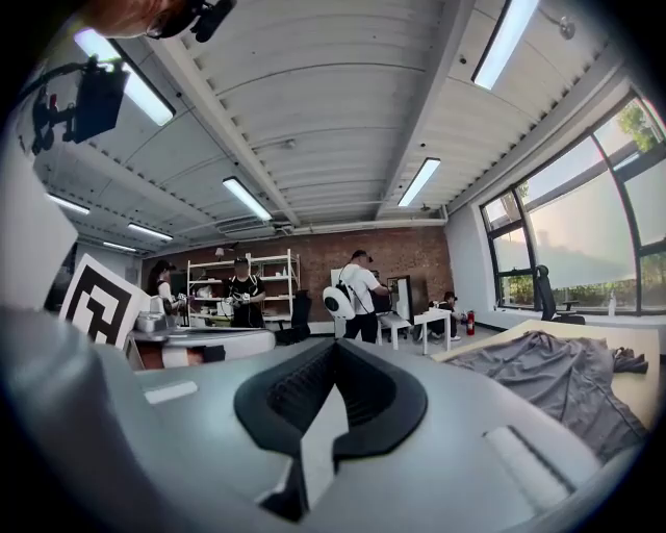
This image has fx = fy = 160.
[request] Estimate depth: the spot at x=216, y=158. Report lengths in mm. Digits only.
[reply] 1478
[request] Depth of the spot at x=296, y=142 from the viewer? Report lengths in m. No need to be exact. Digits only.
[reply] 1.52
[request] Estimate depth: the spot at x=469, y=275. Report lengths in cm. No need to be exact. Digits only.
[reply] 283
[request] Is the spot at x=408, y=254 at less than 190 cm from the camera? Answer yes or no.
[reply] No.
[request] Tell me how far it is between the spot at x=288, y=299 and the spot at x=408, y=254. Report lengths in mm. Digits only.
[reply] 2908
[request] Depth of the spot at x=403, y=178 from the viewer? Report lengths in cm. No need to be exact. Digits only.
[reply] 234
